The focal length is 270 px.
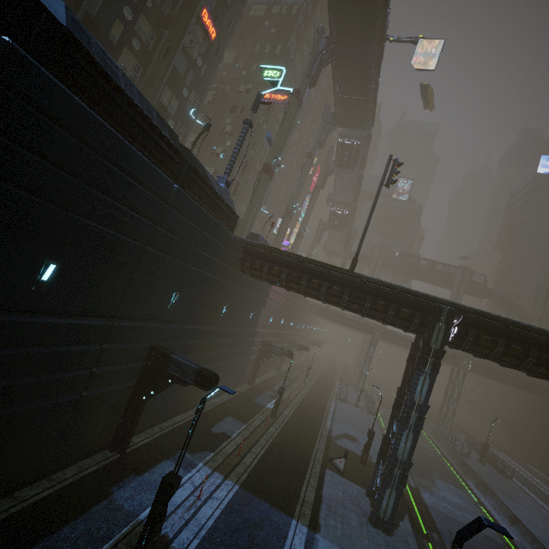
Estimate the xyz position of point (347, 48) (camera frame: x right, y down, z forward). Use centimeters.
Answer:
(814, -2508, 3045)

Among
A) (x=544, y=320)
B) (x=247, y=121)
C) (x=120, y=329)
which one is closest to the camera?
(x=120, y=329)

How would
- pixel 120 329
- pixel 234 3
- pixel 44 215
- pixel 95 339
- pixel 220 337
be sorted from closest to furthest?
pixel 44 215, pixel 95 339, pixel 120 329, pixel 220 337, pixel 234 3

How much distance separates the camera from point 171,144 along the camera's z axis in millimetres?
11008

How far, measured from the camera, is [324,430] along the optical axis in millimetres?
24609

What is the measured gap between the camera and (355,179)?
49.2 metres

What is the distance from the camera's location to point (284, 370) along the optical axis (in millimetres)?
43344

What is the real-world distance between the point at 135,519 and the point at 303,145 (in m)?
57.2

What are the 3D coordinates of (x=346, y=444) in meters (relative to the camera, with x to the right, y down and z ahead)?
(6.13, 14.40, 23.22)

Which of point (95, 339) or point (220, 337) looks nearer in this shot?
point (95, 339)

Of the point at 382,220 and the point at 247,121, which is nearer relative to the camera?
the point at 247,121

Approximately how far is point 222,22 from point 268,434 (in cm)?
3394

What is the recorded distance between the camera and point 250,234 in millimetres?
24125

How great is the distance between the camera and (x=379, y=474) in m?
15.5

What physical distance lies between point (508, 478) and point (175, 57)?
52.3 metres

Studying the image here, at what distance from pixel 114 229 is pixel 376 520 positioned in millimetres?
18214

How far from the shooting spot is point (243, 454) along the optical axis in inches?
632

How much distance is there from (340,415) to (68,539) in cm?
2731

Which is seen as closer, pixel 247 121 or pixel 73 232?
pixel 73 232

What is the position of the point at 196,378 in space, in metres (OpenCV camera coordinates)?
(-3.40, 4.57, 12.04)

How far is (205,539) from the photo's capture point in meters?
9.90

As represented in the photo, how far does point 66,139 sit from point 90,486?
12.0 meters

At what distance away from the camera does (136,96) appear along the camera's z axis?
9.39 m
